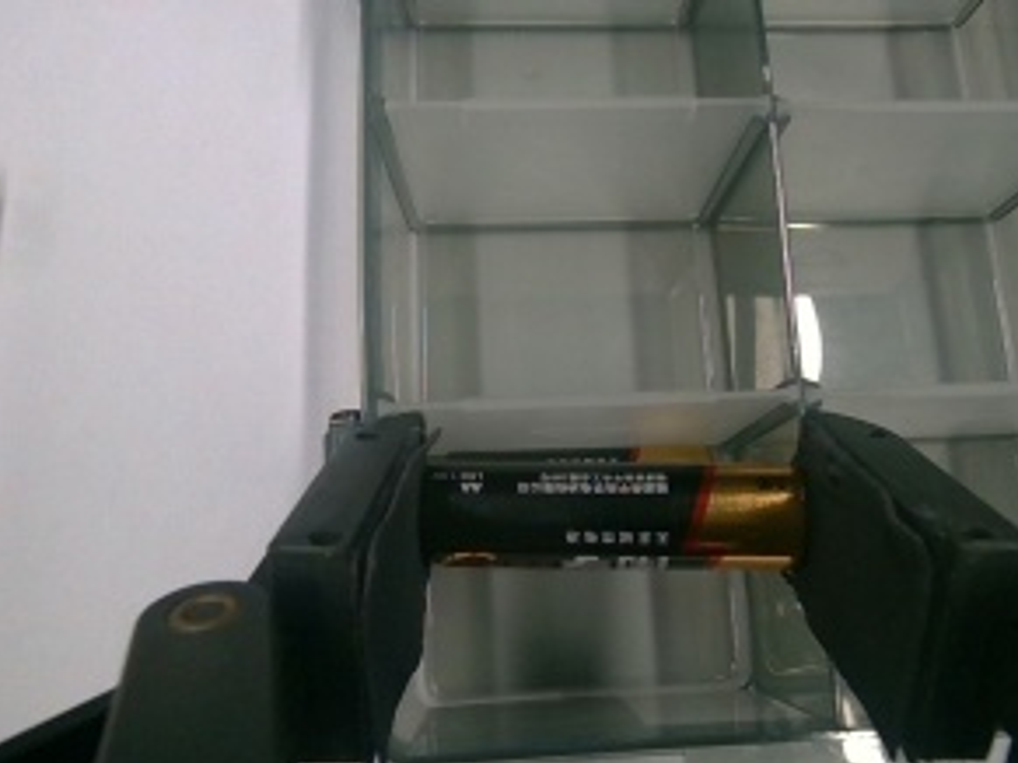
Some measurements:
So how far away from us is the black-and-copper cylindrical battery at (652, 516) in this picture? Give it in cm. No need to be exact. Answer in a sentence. The black-and-copper cylindrical battery at (652, 516) sits 8cm from the camera.
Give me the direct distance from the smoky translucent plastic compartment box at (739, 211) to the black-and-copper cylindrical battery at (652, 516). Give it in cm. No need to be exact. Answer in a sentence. Measured in 3D, the distance from the smoky translucent plastic compartment box at (739, 211) to the black-and-copper cylindrical battery at (652, 516) is 8cm.
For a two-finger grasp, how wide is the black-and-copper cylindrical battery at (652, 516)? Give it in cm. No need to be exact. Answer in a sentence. From the image, the width of the black-and-copper cylindrical battery at (652, 516) is estimated at 1cm.
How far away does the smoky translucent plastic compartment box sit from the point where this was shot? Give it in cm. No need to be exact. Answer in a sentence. From the lens, the smoky translucent plastic compartment box is about 14cm away.
